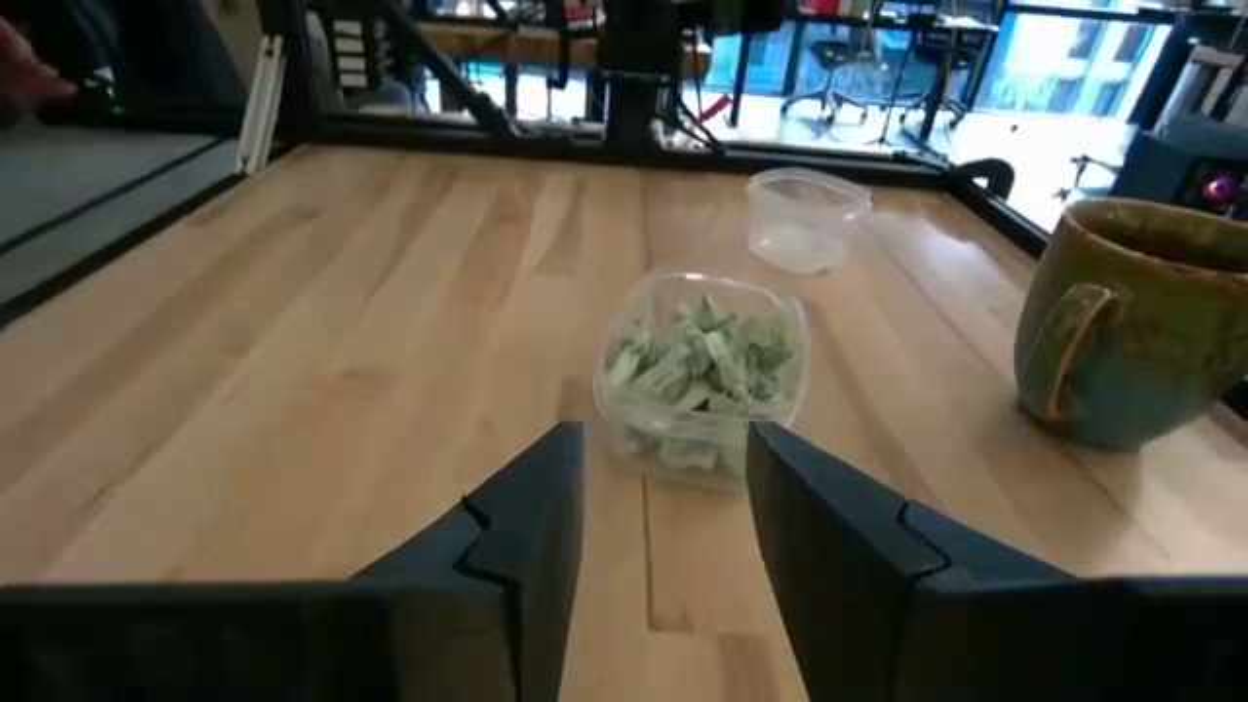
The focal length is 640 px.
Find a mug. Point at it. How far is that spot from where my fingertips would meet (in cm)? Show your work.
Where the fingertips would meet: at (682, 458), depth ≈ 10.9 cm
Mug: at (1133, 322), depth ≈ 28.3 cm
Ahead = object depth - fingertip depth = 28.3 - 10.9 = 17.4 cm
Right of the fingertips ≈ 22.0 cm
Down from the fingertips ≈ -3.1 cm
Distance = √(ahead² + right² + down²) = √(17.4² + 22.0² + (-3.1)²) = 28.2 cm
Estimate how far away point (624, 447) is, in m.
0.301
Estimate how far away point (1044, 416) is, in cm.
34.2
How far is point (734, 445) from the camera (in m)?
0.273
